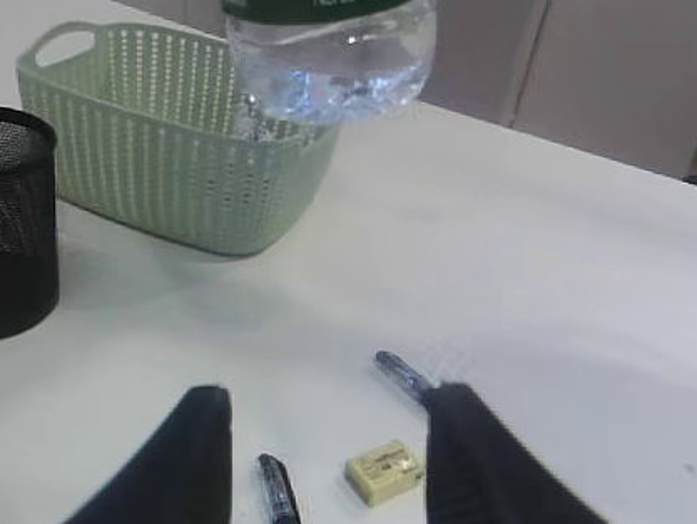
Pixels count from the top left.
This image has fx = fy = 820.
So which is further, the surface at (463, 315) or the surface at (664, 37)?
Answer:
The surface at (664, 37)
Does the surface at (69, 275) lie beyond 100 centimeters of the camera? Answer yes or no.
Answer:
No
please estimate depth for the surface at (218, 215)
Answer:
52.1 centimeters
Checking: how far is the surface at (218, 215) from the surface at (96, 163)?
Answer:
8.9 centimeters
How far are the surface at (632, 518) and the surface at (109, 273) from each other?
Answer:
32.7 centimeters
